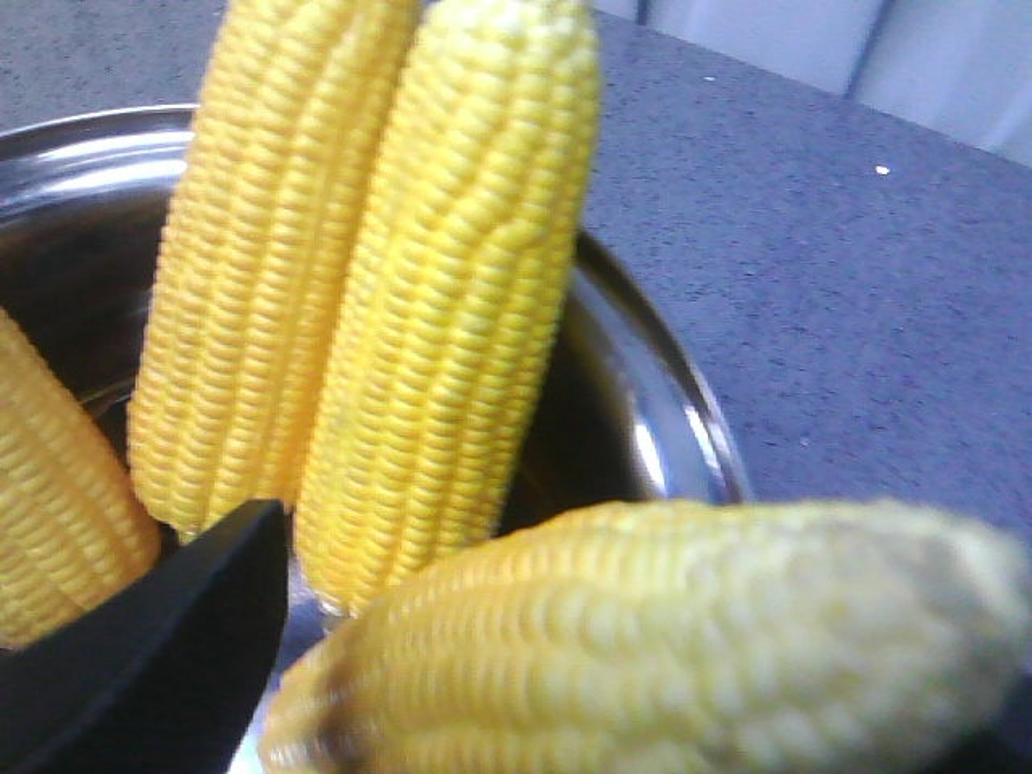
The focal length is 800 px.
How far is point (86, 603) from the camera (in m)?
0.20
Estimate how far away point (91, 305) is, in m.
0.23
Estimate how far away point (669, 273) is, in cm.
39.0
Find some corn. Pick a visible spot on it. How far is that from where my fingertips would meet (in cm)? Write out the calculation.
Where the fingertips would meet: pixel (517, 561), depth ~ 12.0 cm
Corn: pixel (302, 71), depth ~ 17.1 cm
Ahead = object depth - fingertip depth = 17.1 - 12.0 = 5.1 cm
Right of the fingertips ~ -4.6 cm
Down from the fingertips ~ -9.2 cm
Distance = sqrt(ahead**2 + right**2 + down**2) = sqrt(5.1**2 + (-4.6)**2 + (-9.2)**2) = 11.5 cm
